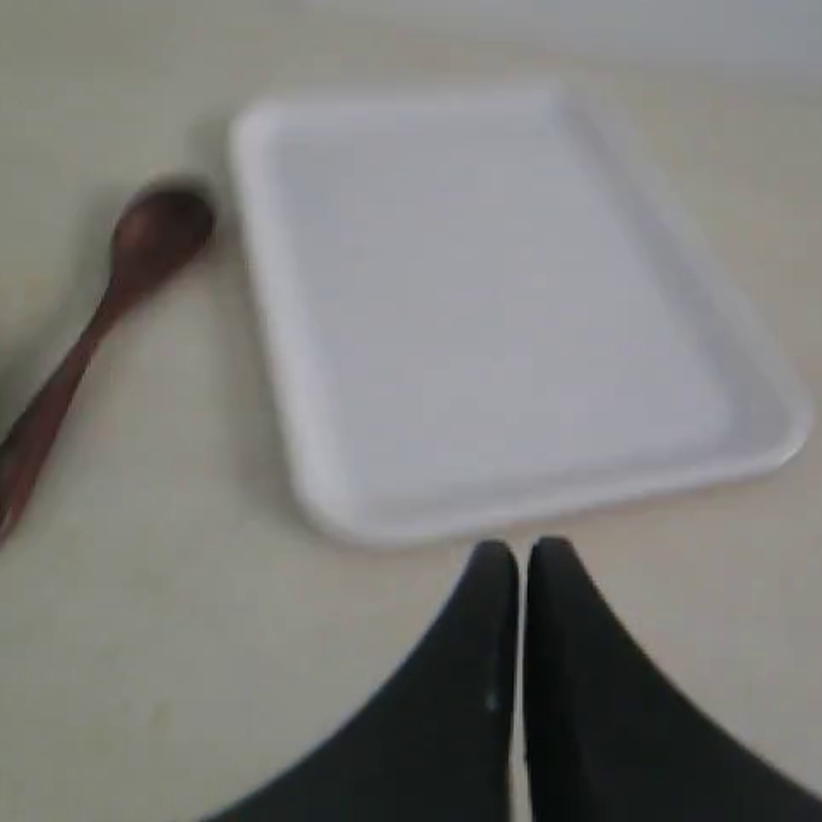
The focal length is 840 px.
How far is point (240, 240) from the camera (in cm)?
36.4
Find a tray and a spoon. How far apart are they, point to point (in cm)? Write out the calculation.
Tray: pixel (507, 341), depth ≈ 34.3 cm
Spoon: pixel (168, 223), depth ≈ 35.2 cm
Gap in the image plane ≈ 14.9 cm
Depth gap = 35.2 - 34.3 = 0.9 cm
Distance = sqrt(gap in the image plane^2 + depth gap^2) = sqrt(14.9^2 + 0.9^2) = 14.9 cm
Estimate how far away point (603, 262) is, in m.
0.378
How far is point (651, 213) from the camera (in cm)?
40.3
